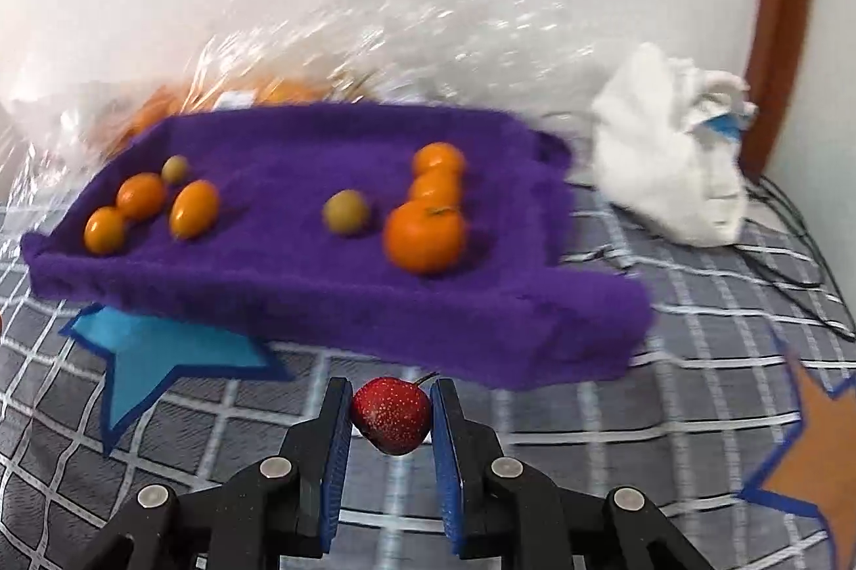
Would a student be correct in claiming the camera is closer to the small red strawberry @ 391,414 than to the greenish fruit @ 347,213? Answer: Yes
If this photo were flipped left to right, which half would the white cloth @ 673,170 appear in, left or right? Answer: Left
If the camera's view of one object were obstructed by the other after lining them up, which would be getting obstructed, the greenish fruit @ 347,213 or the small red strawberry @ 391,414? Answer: The greenish fruit
